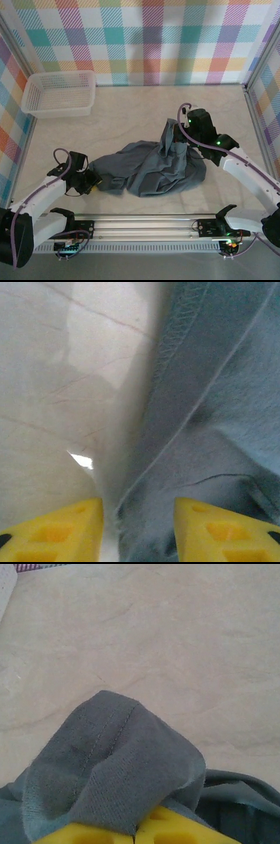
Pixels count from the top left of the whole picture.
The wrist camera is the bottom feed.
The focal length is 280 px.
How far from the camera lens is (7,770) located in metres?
0.378

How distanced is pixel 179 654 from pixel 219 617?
75 millimetres

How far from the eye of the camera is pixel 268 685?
12.76 inches

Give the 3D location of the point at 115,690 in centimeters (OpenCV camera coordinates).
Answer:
(-3.5, -1.9, 38.4)

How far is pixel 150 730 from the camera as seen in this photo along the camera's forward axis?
0.096m

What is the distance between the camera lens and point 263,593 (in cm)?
38.1

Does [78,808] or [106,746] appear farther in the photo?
[106,746]

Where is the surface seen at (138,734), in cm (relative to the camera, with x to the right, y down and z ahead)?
(0.0, 1.0, 9.3)

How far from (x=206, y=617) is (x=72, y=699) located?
0.727 ft

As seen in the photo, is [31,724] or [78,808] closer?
[78,808]

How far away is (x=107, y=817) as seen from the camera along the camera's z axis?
71 millimetres

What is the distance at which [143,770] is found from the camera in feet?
0.264

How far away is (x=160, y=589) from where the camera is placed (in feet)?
1.446

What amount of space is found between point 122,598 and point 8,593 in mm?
248

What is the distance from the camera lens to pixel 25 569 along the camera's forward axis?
0.591 meters

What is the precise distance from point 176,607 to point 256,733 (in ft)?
0.723

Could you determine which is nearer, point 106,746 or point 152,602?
point 106,746
